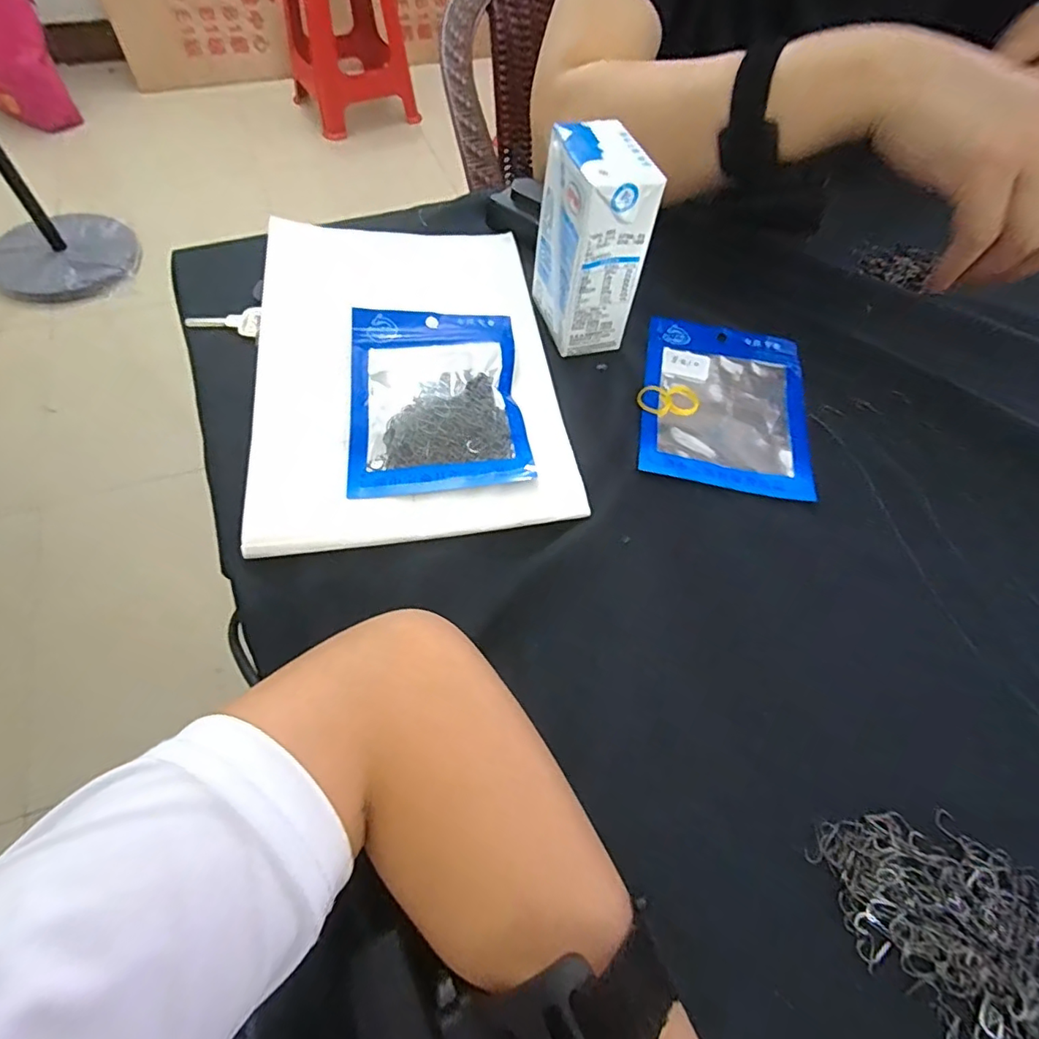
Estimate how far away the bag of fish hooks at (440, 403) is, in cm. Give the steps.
Opposite edges: (426, 311), (426, 493)
Actual span ~ 10.4 cm
Span in pixels = 493 - 311 = 182 px
Focal length ~ 540 px
Distance from the camera = focal length * actual span / span in pixels = 540 * 10.4 / 182 = 30.9 cm
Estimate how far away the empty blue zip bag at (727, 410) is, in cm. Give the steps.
Opposite edges: (727, 328), (727, 489)
Actual span ~ 10.0 cm
Span in pixels = 489 - 328 = 161 px
Distance from the camera = focal length * actual span / span in pixels = 540 * 10.0 / 161 = 33.5 cm
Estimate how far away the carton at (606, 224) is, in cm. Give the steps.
Opposite edges: (612, 120), (577, 356)
Actual span ~ 13.9 cm
Span in pixels = sqrt((612 - 577)**2 + (356 - 120)**2) = 239 px
Distance from the camera = focal length * actual span / span in pixels = 540 * 13.9 / 239 = 31.4 cm
